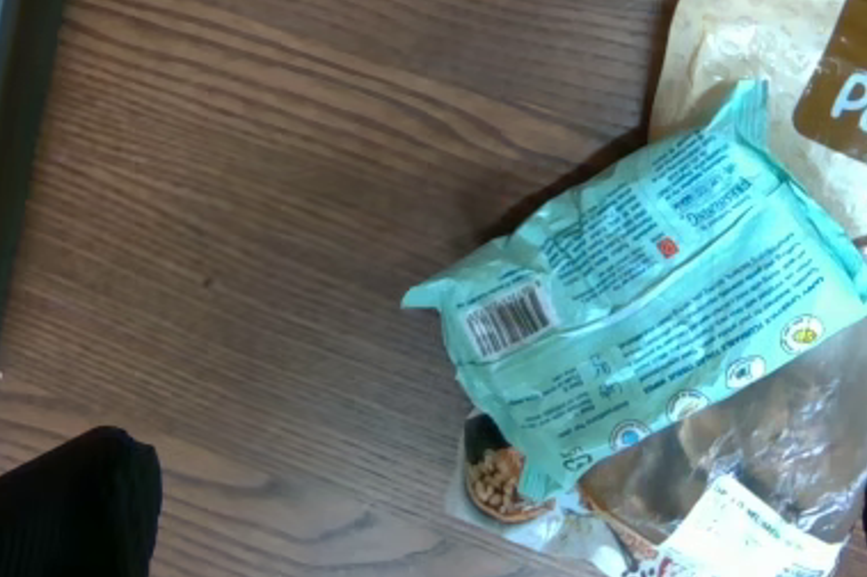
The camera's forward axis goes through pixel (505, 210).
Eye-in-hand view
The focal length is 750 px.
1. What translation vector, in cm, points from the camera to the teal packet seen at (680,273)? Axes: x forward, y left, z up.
21.4, -5.1, -1.8
